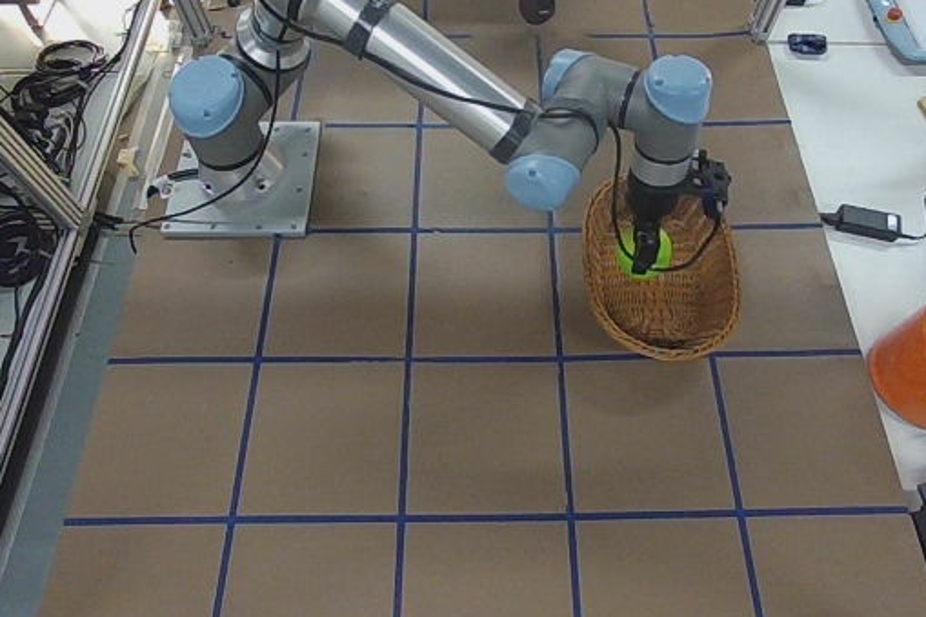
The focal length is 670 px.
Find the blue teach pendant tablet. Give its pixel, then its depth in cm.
(925, 19), 152.0 cm
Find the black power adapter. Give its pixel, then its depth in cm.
(855, 221), 125.4 cm
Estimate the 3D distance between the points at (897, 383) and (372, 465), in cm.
81.4
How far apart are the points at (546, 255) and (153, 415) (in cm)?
67.3
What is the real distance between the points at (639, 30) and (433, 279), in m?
0.735
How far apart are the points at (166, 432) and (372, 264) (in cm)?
40.6
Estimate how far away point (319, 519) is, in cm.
94.8
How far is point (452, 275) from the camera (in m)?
1.140
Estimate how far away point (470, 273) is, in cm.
114.3
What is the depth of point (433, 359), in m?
1.064
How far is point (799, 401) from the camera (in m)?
1.025
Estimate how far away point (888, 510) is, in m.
0.944
